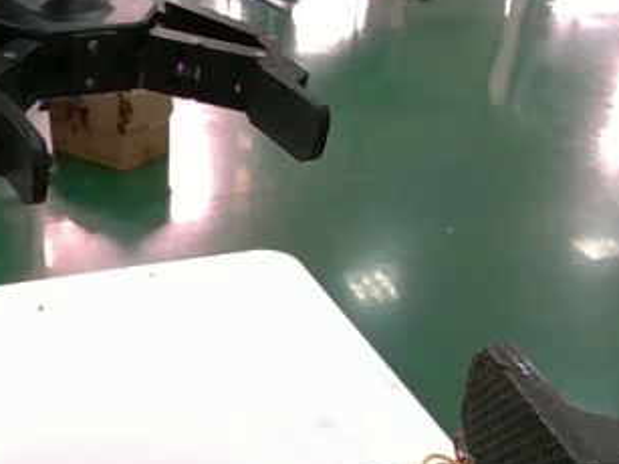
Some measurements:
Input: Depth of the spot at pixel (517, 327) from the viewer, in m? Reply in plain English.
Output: The depth of the spot at pixel (517, 327) is 2.312 m.
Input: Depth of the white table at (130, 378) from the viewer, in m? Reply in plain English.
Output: The depth of the white table at (130, 378) is 0.904 m.
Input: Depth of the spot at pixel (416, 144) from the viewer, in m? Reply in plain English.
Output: The depth of the spot at pixel (416, 144) is 3.328 m.
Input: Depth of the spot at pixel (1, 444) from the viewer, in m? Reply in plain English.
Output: The depth of the spot at pixel (1, 444) is 0.793 m.
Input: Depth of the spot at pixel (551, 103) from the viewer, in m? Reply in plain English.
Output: The depth of the spot at pixel (551, 103) is 3.749 m.
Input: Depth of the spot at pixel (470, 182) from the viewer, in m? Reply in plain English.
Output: The depth of the spot at pixel (470, 182) is 3.054 m.
